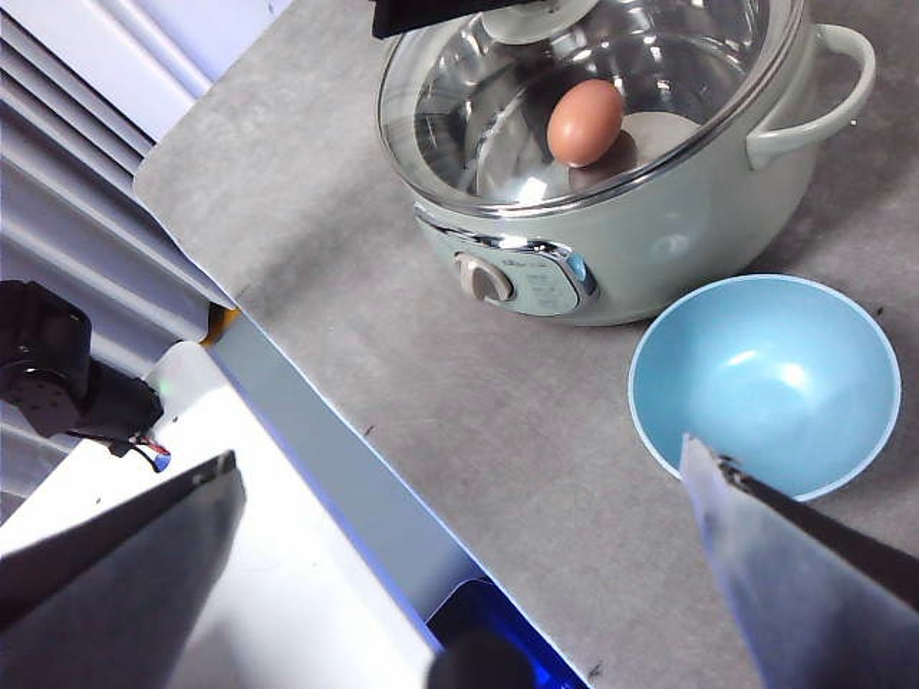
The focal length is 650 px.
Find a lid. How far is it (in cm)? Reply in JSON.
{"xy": [476, 99], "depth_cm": 45.2}
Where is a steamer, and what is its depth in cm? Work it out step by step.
Location: (645, 246)
Edges: (394, 163), (813, 163)
Size in pixels = 813 - 394 = 419 px
Real size: about 23.0 cm
Depth = focal length * real size / size in pixels = 650 * 23.0 / 419 = 35.7 cm
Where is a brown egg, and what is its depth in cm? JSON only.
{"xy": [586, 122], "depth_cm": 39.6}
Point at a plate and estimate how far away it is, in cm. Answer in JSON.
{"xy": [768, 381], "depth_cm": 35.2}
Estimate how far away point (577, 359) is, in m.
0.422
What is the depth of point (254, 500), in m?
0.491
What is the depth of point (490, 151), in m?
0.458
